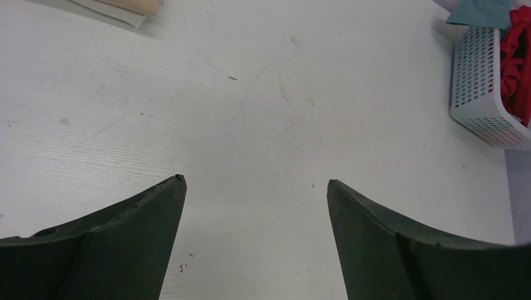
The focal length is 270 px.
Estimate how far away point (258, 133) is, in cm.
36.4
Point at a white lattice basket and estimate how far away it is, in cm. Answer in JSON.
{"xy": [478, 110], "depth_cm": 51.8}
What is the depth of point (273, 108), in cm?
38.2
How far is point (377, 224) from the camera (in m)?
0.084
